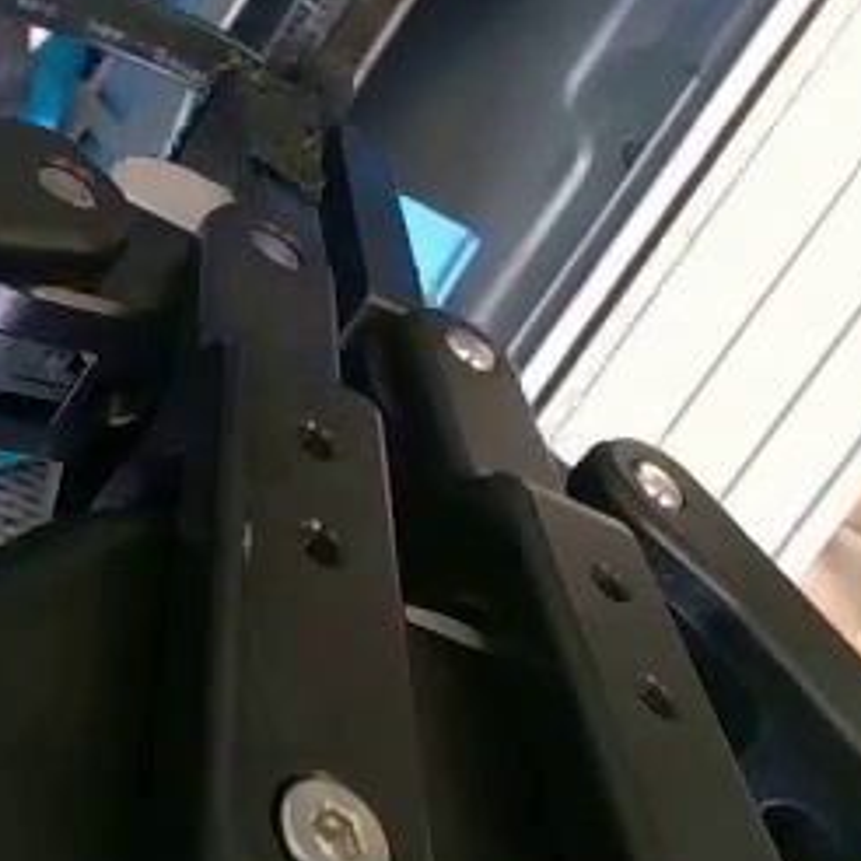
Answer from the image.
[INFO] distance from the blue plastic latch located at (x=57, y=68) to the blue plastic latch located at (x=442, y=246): 7.6 cm
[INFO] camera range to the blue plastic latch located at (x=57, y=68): 24.7 cm
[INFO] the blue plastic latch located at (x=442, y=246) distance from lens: 22.3 cm
